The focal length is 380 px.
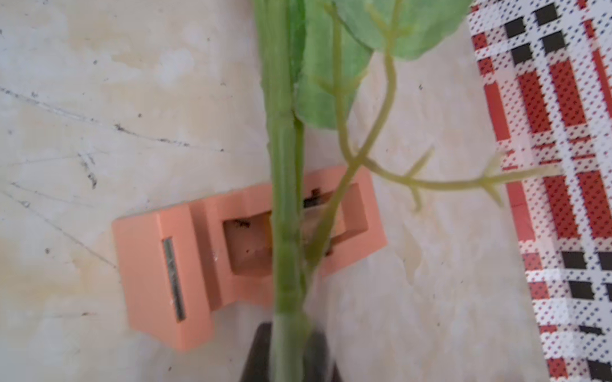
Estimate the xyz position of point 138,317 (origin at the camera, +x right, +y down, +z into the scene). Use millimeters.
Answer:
(-69, 47, 160)

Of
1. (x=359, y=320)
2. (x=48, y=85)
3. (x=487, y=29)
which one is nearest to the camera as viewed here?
(x=48, y=85)

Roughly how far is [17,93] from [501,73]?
0.496 metres

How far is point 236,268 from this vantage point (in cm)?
17.3

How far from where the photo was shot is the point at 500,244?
423mm

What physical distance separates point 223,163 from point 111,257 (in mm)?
72

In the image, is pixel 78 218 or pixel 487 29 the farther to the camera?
pixel 487 29

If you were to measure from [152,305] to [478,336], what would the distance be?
315 mm

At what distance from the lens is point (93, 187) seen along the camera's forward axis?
0.550 ft

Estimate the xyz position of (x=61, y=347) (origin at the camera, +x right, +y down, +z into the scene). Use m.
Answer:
(-0.098, 0.058, 0.157)

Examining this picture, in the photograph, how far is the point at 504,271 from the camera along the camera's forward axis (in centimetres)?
42.0

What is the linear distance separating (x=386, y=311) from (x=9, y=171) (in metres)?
0.242

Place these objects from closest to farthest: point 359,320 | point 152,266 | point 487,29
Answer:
1. point 152,266
2. point 359,320
3. point 487,29

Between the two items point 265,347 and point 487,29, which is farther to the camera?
point 487,29

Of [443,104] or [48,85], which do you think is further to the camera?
[443,104]

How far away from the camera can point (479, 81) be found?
44.8 centimetres

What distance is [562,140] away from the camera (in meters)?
0.442

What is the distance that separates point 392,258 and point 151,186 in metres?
0.189

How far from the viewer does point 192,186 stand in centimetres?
19.9

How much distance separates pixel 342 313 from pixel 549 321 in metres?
0.344

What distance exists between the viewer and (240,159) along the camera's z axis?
0.220 meters

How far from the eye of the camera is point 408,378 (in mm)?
296

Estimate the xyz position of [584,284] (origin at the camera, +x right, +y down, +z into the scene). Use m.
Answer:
(0.304, 0.092, 0.455)
